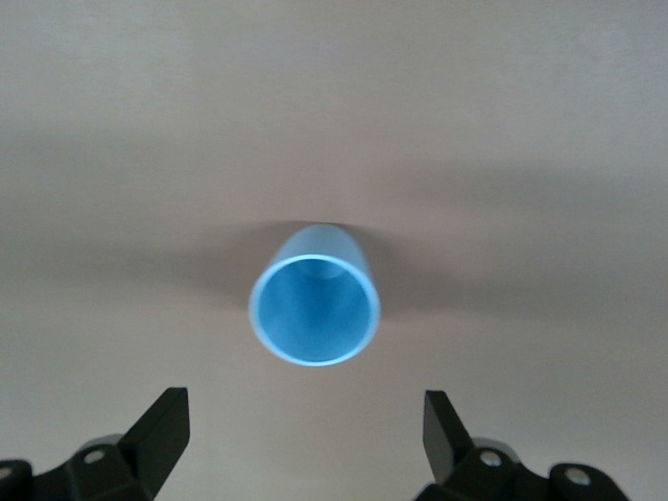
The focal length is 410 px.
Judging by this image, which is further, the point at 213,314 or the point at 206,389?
the point at 206,389

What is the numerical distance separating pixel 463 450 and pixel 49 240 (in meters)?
0.375

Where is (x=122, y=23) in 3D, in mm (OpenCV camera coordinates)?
(-152, -163, 285)

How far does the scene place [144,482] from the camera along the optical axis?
0.115 meters

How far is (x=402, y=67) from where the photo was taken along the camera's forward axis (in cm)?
29.1

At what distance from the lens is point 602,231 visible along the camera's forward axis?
33.3 cm

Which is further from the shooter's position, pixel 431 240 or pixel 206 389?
pixel 206 389

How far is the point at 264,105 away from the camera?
304mm

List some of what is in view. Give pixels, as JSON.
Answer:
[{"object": "cup", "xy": [314, 308]}]

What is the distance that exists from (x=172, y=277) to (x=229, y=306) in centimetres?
5.6

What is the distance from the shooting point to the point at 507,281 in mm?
352

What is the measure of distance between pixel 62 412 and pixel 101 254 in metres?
0.197

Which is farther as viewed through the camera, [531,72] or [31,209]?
[31,209]

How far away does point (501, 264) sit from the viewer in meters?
0.346

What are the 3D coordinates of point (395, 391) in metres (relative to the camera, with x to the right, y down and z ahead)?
(0.058, 0.138, 0.398)

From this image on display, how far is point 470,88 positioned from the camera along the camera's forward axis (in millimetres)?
295

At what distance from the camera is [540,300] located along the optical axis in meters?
0.358

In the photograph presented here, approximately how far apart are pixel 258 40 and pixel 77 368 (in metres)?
0.352
